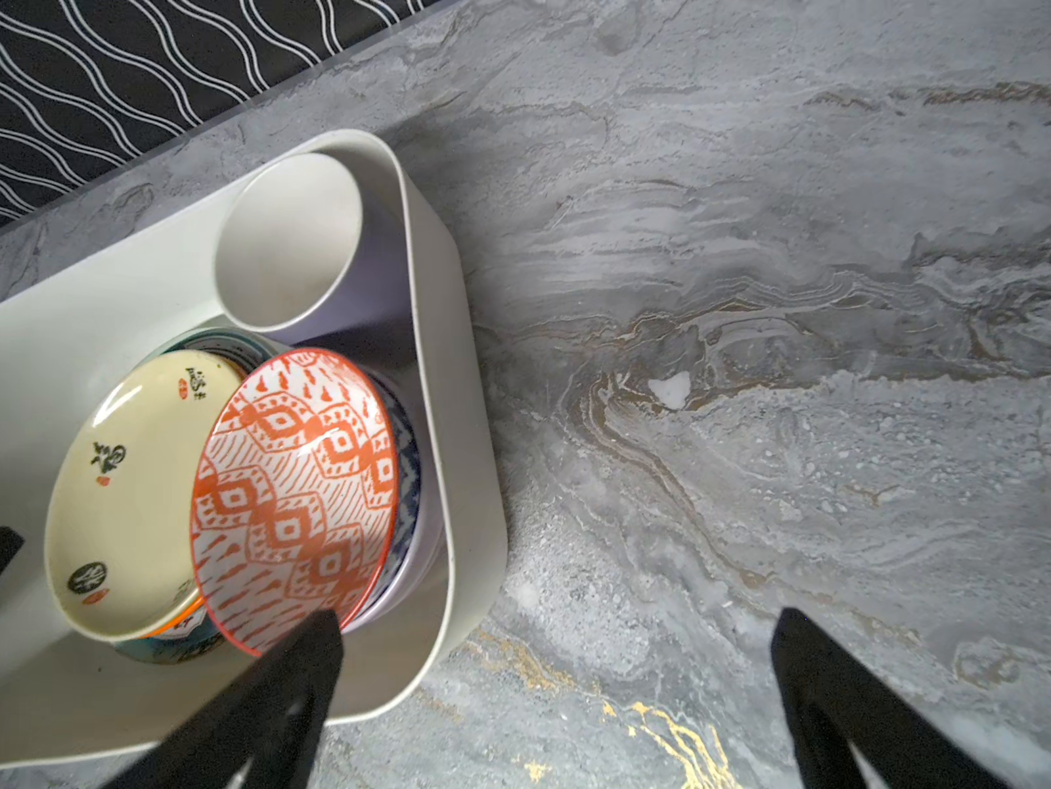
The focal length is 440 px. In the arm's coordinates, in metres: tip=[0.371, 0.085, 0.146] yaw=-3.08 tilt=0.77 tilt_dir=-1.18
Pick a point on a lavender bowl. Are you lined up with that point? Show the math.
Lavender bowl: pixel (401, 590)
Going straight down, the gripper lands at: (633, 557)
Error right in the picture ≈ -0.097 m
Error up in the picture ≈ -0.010 m
Picture right, in the arm's axes = (cos(yaw), sin(yaw)) = (cos(-3.08), sin(-3.08)) = (-0.998, -0.062)
Picture up, in the arm's axes = (-sin(yaw), cos(yaw)) = (0.062, -0.998)
Move = error right × picture right + error up × picture up = -0.097 × (-0.998, -0.062) + (-0.010) × (0.062, -0.998) = (0.096, 0.016) m
Goal = tip + move = (0.371, 0.085) + (0.096, 0.016) = (0.467, 0.101) m
Distance to move = √(0.096² + 0.016²) = 0.097 m
Lined up (within 0.02 m)? 0.097 ≥ 0.02, so no
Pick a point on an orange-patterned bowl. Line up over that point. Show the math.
Orange-patterned bowl: pixel (295, 492)
Going straight down, the gripper lands at: (633, 557)
Error right in the picture ≈ -0.168 m
Error up in the picture ≈ 0.030 m
Picture right, in the arm's axes = (cos(yaw), sin(yaw)) = (cos(-3.08), sin(-3.08)) = (-0.998, -0.062)
Picture up, in the arm's axes = (-sin(yaw), cos(yaw)) = (0.062, -0.998)
Move = error right × picture right + error up × picture up = -0.168 × (-0.998, -0.062) + 0.030 × (0.062, -0.998) = (0.170, -0.020) m
Goal = tip + move = (0.371, 0.085) + (0.170, -0.020) = (0.541, 0.065) m
Distance to move = √(0.170² + (-0.020)²) = 0.171 m
Lined up to begin with (within 0.02 m)? 0.171 ≥ 0.02, so no
